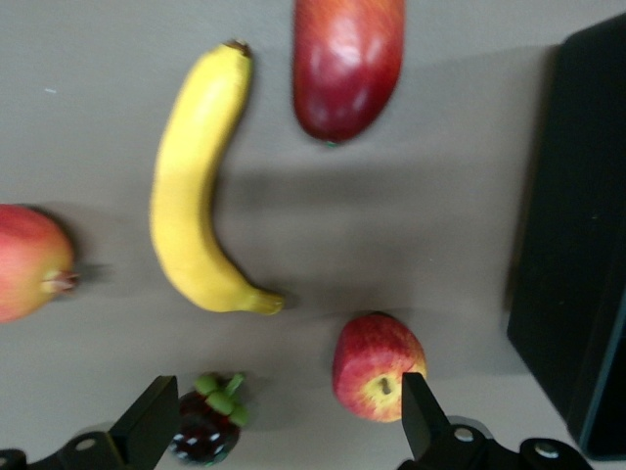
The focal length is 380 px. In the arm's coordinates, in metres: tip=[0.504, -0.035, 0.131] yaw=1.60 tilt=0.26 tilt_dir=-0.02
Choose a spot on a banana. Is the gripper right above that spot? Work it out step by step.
Banana: pixel (211, 98)
Where the gripper would land: (304, 259)
Offset right in the image ≈ -0.050 m
Offset up in the image ≈ 0.118 m
Image right, in the arm's axes = (cos(yaw), sin(yaw)) = (cos(1.60), sin(1.60)) = (-0.029, 1.000)
Image up, in the arm's axes = (-sin(yaw), cos(yaw)) = (-1.000, -0.029)
Move = offset right × image right + offset up × image up = -0.050 × (-0.029, 1.000) + 0.118 × (-1.000, -0.029) = (-0.117, -0.053) m
Target = tip + move = (0.504, -0.035) + (-0.117, -0.053) = (0.387, -0.088) m
Length of the move = √((-0.117)² + (-0.053)²) = 0.128 m
Lined up (within 0.02 m)? 0.128 ≥ 0.02, so no
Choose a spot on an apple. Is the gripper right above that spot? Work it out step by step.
Apple: pixel (377, 350)
Where the gripper would land: (304, 259)
Offset right in the image ≈ 0.051 m
Offset up in the image ≈ -0.045 m
Image right, in the arm's axes = (cos(yaw), sin(yaw)) = (cos(1.60), sin(1.60)) = (-0.029, 1.000)
Image up, in the arm's axes = (-sin(yaw), cos(yaw)) = (-1.000, -0.029)
Move = offset right × image right + offset up × image up = 0.051 × (-0.029, 1.000) + (-0.045) × (-1.000, -0.029) = (0.044, 0.052) m
Target = tip + move = (0.504, -0.035) + (0.044, 0.052) = (0.548, 0.017) m
Length of the move = √(0.044² + 0.052²) = 0.068 m
Lined up (within 0.02 m)? 0.068 ≥ 0.02, so no
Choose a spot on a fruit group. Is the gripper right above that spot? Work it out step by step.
Fruit group: pixel (348, 41)
Where the gripper would land: (304, 259)
Offset right in the image ≈ 0.029 m
Offset up in the image ≈ 0.144 m
Image right, in the arm's axes = (cos(yaw), sin(yaw)) = (cos(1.60), sin(1.60)) = (-0.029, 1.000)
Image up, in the arm's axes = (-sin(yaw), cos(yaw)) = (-1.000, -0.029)
Move = offset right × image right + offset up × image up = 0.029 × (-0.029, 1.000) + 0.144 × (-1.000, -0.029) = (-0.145, 0.025) m
Target = tip + move = (0.504, -0.035) + (-0.145, 0.025) = (0.359, -0.010) m
Length of the move = √((-0.145)² + 0.025²) = 0.147 m
Lined up (within 0.02 m)? 0.147 ≥ 0.02, so no
